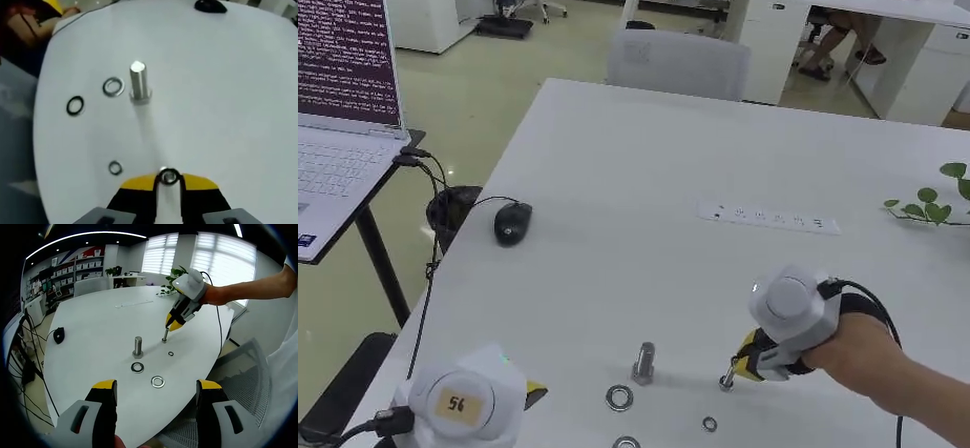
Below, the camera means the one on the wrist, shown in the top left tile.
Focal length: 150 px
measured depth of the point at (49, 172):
17 centimetres
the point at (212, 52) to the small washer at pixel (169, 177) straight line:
25 centimetres
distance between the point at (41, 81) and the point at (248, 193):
42 centimetres
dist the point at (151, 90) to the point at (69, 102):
14 centimetres
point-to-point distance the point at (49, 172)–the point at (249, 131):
32 centimetres
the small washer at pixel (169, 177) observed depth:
13 centimetres
